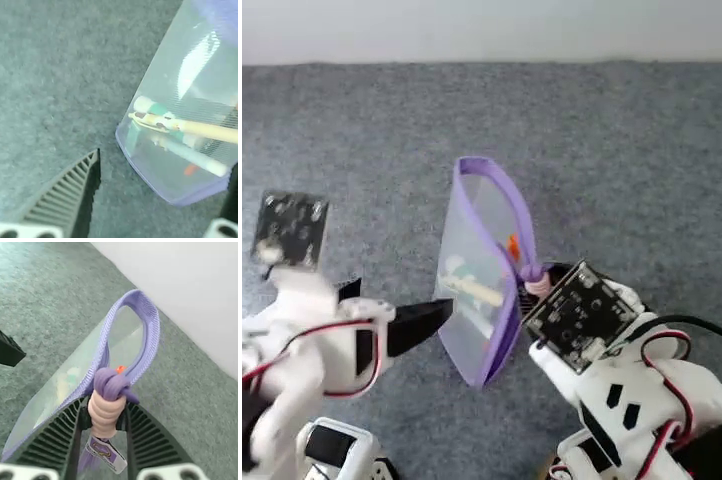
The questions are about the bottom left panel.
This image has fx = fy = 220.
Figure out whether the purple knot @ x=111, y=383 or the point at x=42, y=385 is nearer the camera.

The purple knot @ x=111, y=383.

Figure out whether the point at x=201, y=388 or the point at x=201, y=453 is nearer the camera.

The point at x=201, y=453.

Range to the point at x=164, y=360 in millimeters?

About 466mm.

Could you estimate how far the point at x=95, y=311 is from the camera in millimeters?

About 458mm.

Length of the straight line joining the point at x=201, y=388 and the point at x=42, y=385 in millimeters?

About 314mm.

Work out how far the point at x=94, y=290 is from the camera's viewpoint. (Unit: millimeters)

About 489mm.

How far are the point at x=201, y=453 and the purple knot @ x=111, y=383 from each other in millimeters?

About 347mm.

